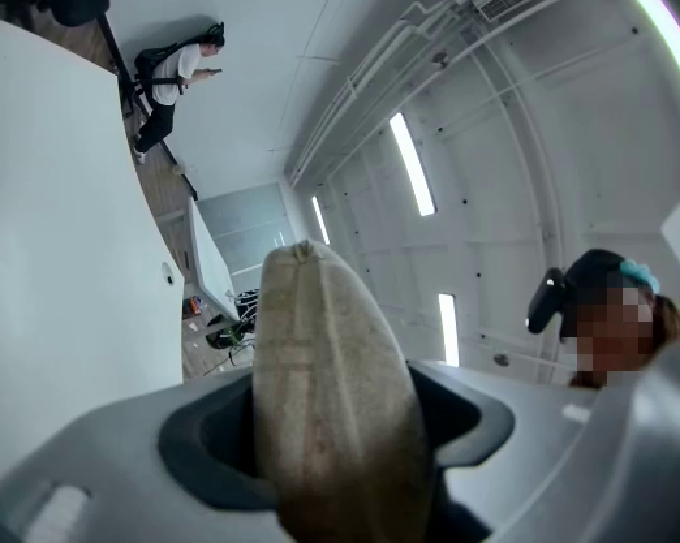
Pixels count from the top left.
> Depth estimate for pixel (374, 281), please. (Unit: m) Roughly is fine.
4.8 m
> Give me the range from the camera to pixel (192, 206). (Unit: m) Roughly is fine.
0.9 m
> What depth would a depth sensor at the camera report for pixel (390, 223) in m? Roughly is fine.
3.7 m
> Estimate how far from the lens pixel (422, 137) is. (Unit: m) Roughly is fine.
2.4 m
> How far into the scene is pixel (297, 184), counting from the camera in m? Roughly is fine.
5.1 m
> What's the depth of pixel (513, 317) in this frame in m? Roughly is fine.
2.0 m
